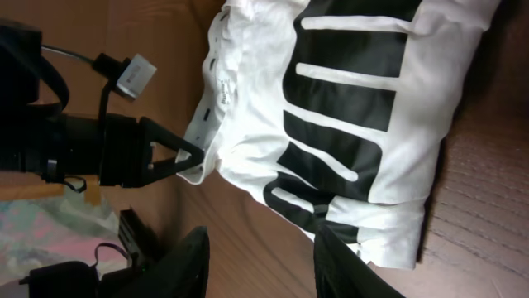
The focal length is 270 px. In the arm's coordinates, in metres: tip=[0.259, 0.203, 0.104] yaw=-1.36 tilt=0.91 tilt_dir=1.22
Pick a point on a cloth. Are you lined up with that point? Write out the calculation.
Cloth: pixel (318, 127)
Going straight down, the gripper lands at: (371, 210)
Offset right in the picture ≈ -0.030 m
Offset up in the picture ≈ 0.048 m
Picture right, in the arm's axes = (cos(yaw), sin(yaw)) = (cos(-1.36), sin(-1.36)) = (0.209, -0.978)
Picture up, in the arm's axes = (-sin(yaw), cos(yaw)) = (0.978, 0.209)
Move = offset right * picture right + offset up * picture up = -0.030 * (0.209, -0.978) + 0.048 * (0.978, 0.209) = (0.041, 0.039) m
New position = tip + move = (0.259, 0.203) + (0.041, 0.039) = (0.300, 0.242) m
Length of the move = sqrt(0.041^2 + 0.039^2) = 0.057 m
Lined up (within 0.02 m)? 0.057 >= 0.02, so no
